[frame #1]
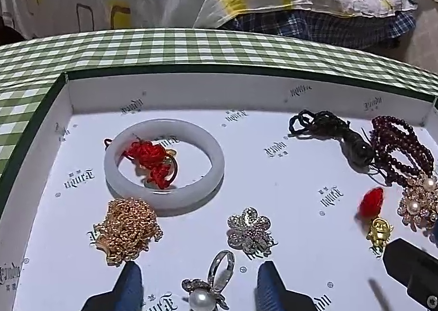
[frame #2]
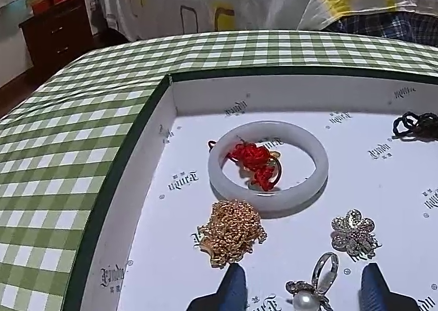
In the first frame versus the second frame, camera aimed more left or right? right
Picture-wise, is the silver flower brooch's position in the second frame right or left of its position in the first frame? right
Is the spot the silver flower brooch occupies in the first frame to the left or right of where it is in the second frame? left
